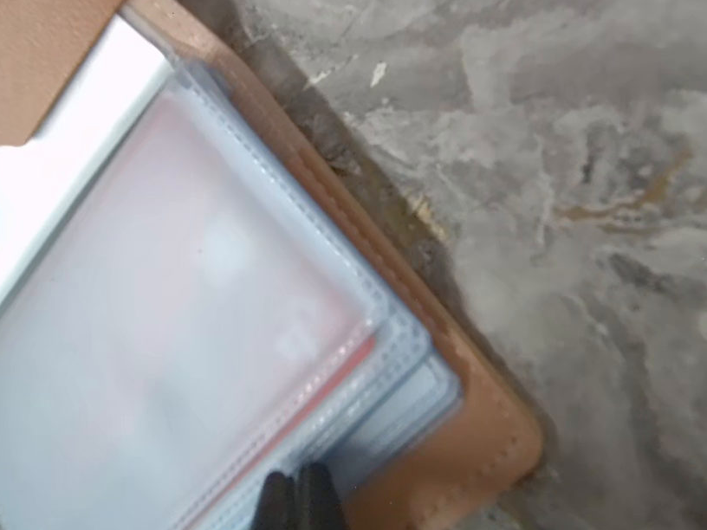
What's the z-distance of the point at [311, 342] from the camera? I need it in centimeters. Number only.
9

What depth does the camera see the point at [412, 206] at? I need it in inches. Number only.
4

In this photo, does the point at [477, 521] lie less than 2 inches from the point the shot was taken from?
no

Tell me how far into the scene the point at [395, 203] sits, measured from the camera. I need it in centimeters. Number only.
10

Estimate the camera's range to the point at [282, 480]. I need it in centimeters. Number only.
9

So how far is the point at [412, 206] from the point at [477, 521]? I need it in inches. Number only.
2

